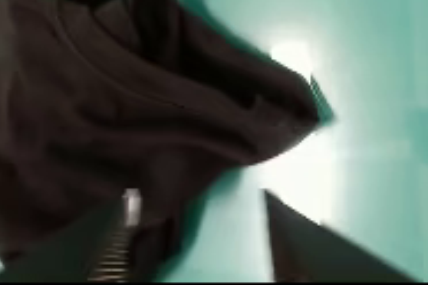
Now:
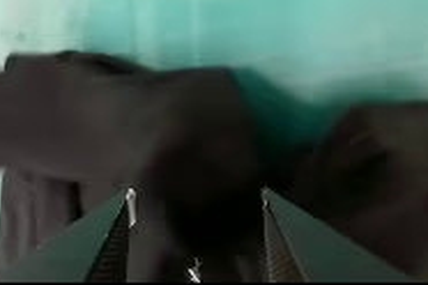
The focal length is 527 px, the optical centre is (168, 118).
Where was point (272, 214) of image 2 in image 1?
on the gripper
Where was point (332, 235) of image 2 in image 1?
on the gripper
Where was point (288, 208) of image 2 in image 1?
on the gripper
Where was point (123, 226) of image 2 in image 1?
on the gripper
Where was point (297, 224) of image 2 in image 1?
on the gripper
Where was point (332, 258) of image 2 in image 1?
on the gripper
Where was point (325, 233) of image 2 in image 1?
on the gripper
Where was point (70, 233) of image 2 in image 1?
on the gripper
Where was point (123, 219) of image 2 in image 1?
on the gripper
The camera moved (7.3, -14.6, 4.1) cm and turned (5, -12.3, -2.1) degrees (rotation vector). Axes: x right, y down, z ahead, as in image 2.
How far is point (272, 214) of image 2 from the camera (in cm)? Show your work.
Same point in image 1: it moves with the camera, so can't triangulate
Estimated depth ≈ 14.6 cm
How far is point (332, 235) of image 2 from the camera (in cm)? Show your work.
Same point in image 1: it moves with the camera, so can't triangulate
Estimated depth ≈ 12.6 cm
